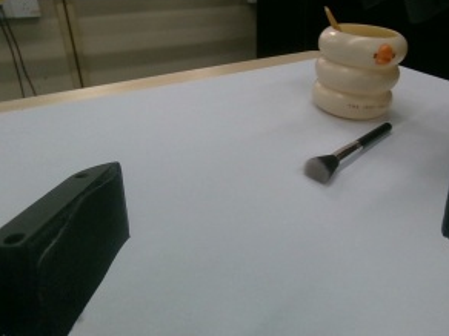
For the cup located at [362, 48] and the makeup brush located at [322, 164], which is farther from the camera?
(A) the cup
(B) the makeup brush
A
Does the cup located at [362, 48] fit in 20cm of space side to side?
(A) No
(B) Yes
B
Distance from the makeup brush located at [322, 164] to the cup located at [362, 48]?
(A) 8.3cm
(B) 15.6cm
B
